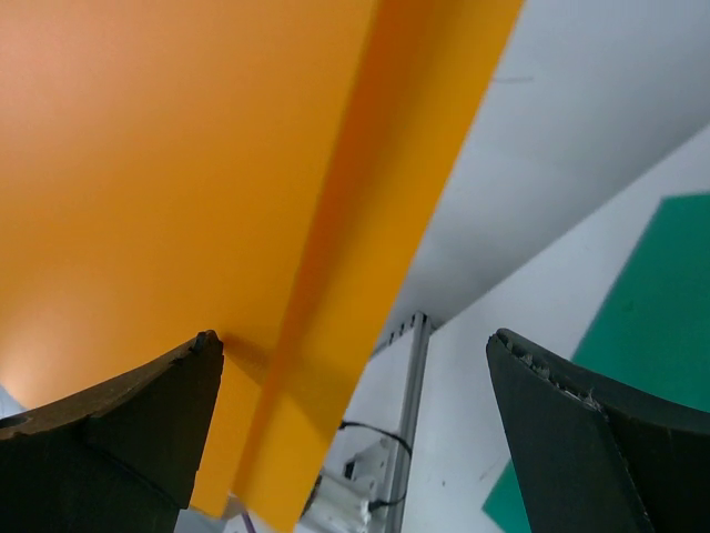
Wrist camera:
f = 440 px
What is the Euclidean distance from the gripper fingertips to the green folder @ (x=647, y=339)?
26.8 cm
